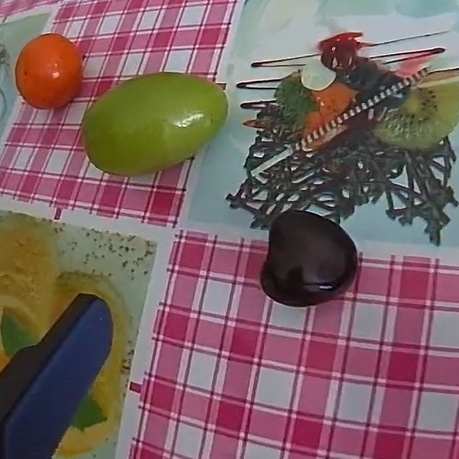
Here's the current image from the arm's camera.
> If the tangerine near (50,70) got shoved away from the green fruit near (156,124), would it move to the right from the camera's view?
No
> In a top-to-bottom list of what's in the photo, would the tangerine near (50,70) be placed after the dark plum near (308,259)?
No
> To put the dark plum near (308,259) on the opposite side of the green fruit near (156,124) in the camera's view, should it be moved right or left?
Left
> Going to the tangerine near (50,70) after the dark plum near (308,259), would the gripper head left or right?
Left
